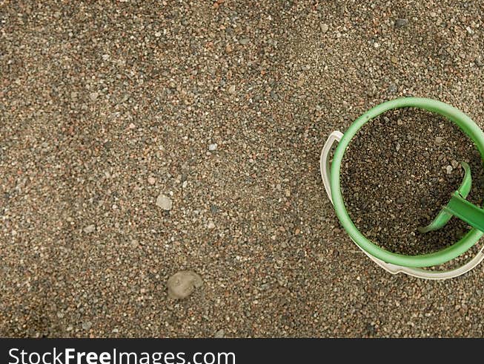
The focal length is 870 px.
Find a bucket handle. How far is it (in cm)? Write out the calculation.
Pixel: (388, 265)
Edges: (319, 164), (457, 275)
Apparent size = sqrt((457 - 319)^2 + (275 - 164)^2) = 177 px
Physical size: about 18.6 cm
Distance = focal length * physical size / apparent size = 870 * 18.6 / 177 = 91.4 cm
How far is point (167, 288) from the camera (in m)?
0.935
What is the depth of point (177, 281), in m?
0.935
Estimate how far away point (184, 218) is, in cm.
94.4
